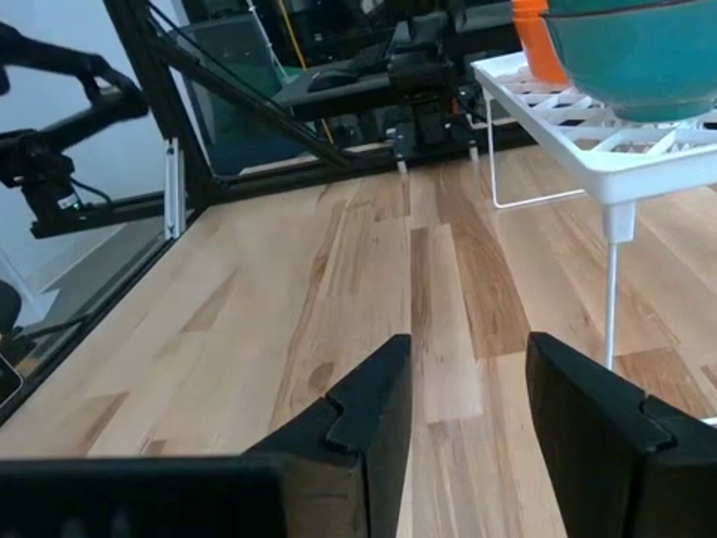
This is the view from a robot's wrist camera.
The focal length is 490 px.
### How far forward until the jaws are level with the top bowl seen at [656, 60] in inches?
4.8 in

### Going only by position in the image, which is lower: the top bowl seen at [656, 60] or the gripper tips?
the gripper tips

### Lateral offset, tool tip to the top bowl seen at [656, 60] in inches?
3.3 in right

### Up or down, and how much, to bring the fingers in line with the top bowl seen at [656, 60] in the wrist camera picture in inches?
2.6 in up

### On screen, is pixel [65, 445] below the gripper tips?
yes

